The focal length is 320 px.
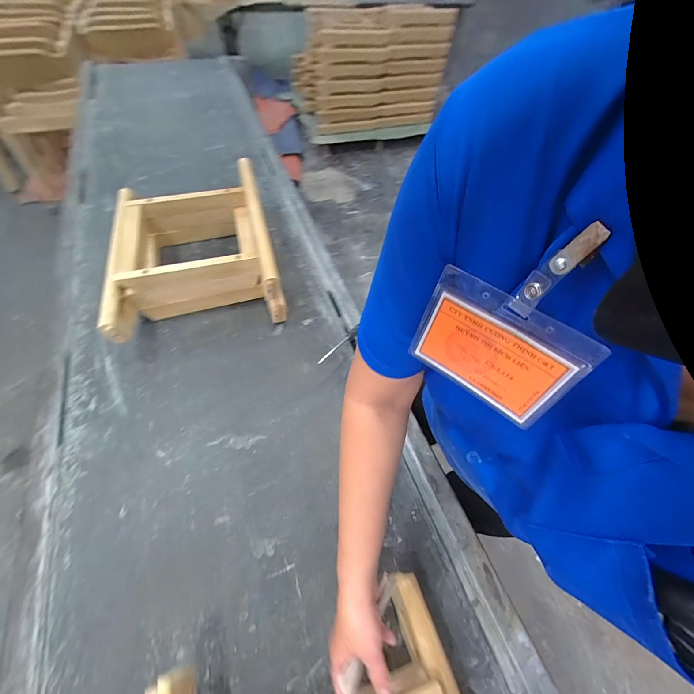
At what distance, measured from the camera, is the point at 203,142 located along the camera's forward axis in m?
1.22

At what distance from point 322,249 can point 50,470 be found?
0.78 meters

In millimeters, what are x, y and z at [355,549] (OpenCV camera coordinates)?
(10, 231, 370)

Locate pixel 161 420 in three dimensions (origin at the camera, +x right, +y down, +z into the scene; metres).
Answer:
(-0.368, 0.145, 0.643)

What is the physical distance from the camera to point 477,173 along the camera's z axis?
0.581 ft

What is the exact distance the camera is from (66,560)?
509 millimetres

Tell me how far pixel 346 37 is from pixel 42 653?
2.48 metres

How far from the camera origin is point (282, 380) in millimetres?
706

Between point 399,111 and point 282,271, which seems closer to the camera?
point 282,271

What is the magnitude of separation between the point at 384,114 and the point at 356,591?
264.3 cm

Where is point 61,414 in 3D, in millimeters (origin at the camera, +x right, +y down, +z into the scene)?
(-563, 133, 640)

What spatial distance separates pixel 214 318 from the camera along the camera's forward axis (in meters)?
0.79

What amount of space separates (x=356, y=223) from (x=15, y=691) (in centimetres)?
217.5

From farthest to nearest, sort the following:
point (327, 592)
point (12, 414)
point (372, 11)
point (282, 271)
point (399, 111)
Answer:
point (399, 111) → point (372, 11) → point (12, 414) → point (282, 271) → point (327, 592)

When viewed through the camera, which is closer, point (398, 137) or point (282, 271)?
point (282, 271)

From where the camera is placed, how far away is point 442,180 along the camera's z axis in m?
0.20

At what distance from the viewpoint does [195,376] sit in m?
0.70

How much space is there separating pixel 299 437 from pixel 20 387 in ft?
5.01

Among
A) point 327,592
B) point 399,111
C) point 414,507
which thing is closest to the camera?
point 327,592

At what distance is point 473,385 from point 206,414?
0.57 metres

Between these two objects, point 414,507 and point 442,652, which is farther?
point 414,507

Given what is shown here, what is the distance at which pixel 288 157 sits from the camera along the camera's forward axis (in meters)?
2.36

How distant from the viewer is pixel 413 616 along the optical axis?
449 millimetres
